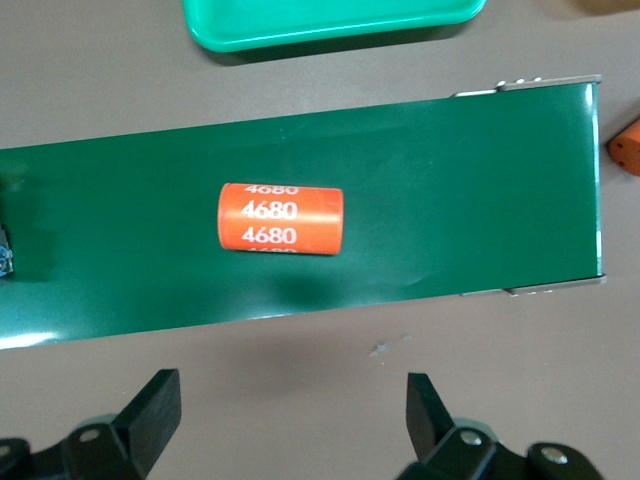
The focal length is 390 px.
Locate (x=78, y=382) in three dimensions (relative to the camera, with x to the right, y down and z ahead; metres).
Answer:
(-0.239, 0.138, 0.374)

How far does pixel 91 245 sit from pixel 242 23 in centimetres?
22.6

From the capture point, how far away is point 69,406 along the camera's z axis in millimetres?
377

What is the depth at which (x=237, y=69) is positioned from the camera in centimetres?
34.3

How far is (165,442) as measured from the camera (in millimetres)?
137

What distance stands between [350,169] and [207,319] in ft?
0.517

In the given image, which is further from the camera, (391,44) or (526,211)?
(391,44)

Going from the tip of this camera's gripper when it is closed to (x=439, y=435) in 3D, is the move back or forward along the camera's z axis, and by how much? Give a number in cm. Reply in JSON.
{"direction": "back", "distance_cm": 5.1}

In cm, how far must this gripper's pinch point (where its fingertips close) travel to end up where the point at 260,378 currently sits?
23.4

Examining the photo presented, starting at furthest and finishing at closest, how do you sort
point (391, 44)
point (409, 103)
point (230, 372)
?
point (230, 372), point (391, 44), point (409, 103)

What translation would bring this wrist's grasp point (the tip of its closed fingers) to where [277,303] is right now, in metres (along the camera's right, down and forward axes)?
(-0.024, -0.013, 0.133)

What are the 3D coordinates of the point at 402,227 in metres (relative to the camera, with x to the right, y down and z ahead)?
(0.060, -0.011, 0.294)

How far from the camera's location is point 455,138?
11.32 inches

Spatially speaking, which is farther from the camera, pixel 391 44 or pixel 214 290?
pixel 391 44

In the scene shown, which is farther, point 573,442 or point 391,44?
point 573,442

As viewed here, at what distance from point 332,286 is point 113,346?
232 millimetres

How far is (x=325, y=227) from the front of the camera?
7.14 inches

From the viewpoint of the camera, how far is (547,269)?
0.303 metres

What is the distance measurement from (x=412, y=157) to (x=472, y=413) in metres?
0.274

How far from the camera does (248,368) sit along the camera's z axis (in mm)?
378

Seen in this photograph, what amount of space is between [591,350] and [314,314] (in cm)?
28.3

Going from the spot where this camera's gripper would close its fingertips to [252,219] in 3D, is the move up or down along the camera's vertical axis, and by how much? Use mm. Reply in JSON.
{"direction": "up", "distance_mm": 70}

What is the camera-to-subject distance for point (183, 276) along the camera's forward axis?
0.958 feet

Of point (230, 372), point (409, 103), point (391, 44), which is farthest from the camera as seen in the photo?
point (230, 372)

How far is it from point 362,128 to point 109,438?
0.241 meters

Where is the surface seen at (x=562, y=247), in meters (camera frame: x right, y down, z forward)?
(0.189, 0.005, 0.302)

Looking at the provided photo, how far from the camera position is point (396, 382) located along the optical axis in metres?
0.385
